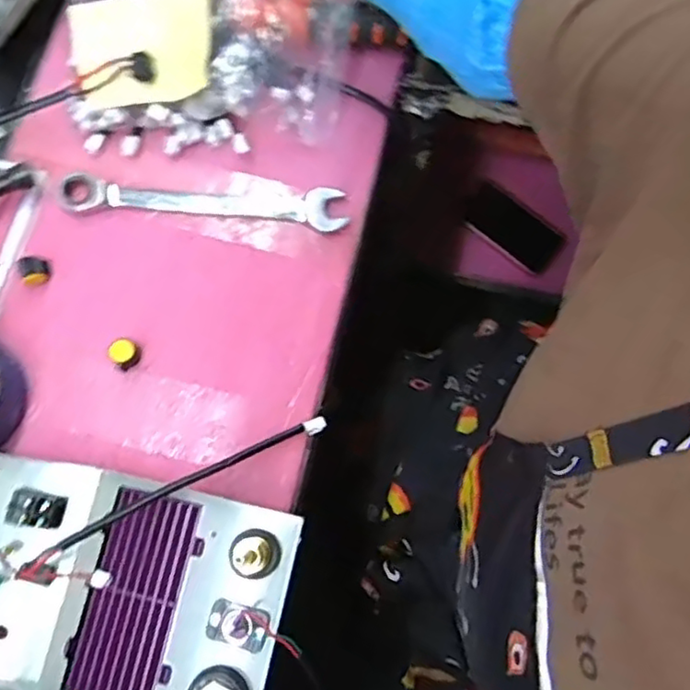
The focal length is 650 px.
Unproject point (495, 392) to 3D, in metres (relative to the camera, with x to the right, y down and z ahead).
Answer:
(0.142, 0.045, 0.612)

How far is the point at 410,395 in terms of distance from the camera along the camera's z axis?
661 millimetres

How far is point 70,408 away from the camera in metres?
0.464

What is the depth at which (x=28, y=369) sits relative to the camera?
0.468 m

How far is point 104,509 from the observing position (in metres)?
0.435

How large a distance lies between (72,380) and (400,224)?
567 mm

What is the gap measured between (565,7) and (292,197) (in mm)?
253

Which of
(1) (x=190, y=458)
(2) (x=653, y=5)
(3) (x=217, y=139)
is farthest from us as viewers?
(3) (x=217, y=139)

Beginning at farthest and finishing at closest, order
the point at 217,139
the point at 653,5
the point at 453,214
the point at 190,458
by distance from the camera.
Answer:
the point at 453,214 > the point at 217,139 > the point at 190,458 > the point at 653,5

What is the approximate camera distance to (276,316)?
48.6 cm

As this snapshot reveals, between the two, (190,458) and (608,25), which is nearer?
(608,25)

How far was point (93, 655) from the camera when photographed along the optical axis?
0.421m

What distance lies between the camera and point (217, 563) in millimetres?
427

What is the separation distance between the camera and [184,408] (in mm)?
470

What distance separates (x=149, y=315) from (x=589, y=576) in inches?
13.65

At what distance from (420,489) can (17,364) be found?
0.358m

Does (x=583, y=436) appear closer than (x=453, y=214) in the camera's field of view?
Yes

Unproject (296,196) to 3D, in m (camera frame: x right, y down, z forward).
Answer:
(-0.037, -0.114, 0.500)

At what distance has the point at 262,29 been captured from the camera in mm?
464

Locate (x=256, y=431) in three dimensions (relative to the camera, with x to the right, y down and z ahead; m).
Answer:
(-0.063, 0.062, 0.464)

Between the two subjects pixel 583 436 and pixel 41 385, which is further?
pixel 41 385

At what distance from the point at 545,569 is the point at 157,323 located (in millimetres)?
317

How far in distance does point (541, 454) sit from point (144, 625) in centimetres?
28.6
